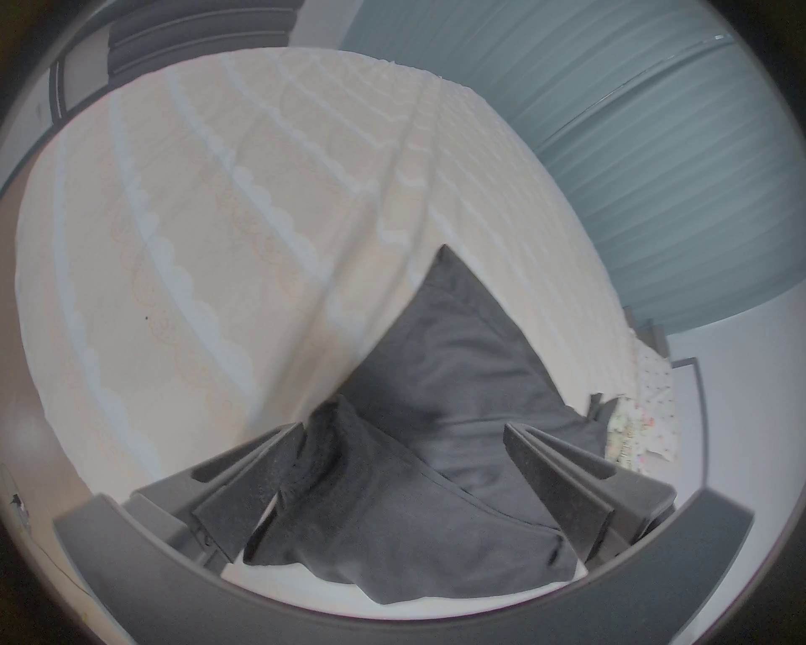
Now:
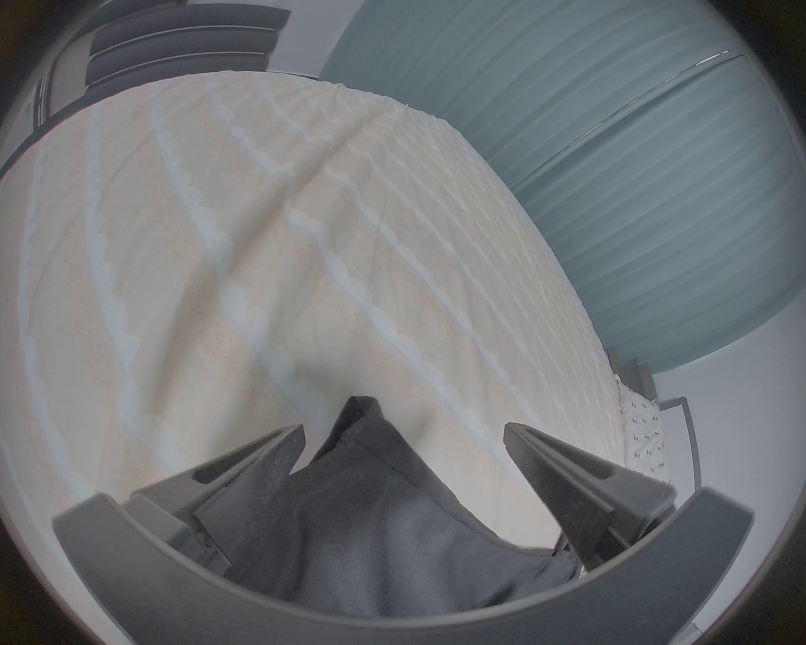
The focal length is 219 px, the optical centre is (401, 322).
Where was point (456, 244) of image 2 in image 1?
[495, 178]
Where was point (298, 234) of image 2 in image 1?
[418, 153]
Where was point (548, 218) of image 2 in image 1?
[567, 178]
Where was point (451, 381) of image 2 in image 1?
[504, 245]
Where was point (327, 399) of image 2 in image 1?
[450, 226]
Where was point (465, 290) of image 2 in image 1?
[504, 204]
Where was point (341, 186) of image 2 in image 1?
[427, 134]
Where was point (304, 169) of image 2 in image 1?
[408, 121]
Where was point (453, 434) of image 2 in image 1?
[509, 272]
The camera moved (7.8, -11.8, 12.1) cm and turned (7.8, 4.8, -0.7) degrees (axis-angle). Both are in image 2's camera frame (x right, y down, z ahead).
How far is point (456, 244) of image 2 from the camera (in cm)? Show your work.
Match in image 1: (495, 178)
Lens distortion: too large to triangulate
Depth ≈ 27.8 cm
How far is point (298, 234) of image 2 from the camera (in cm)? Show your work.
Match in image 1: (418, 153)
Lens distortion: too large to triangulate
Depth ≈ 14.2 cm
